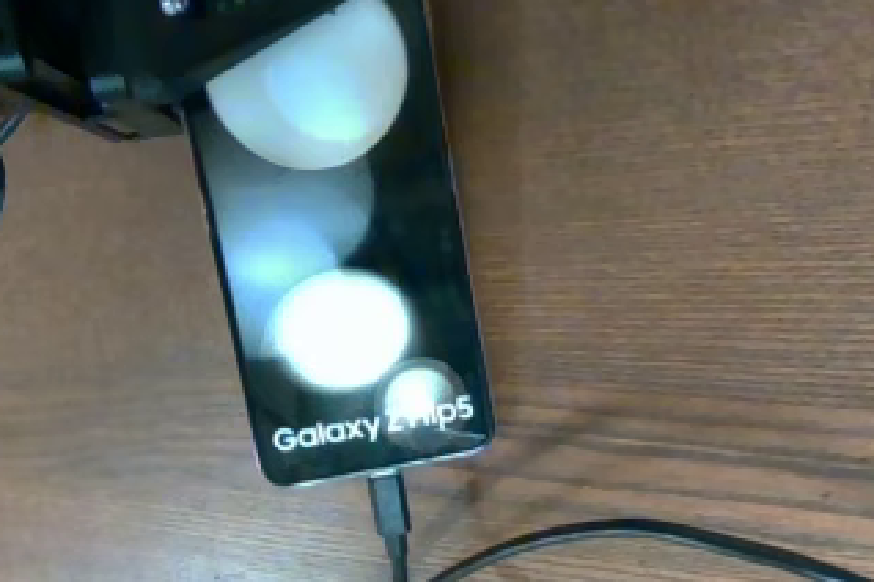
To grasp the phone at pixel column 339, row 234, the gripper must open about 0.069 meters.
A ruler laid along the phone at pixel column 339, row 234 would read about 0.123 meters.
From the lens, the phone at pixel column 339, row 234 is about 0.249 meters away.
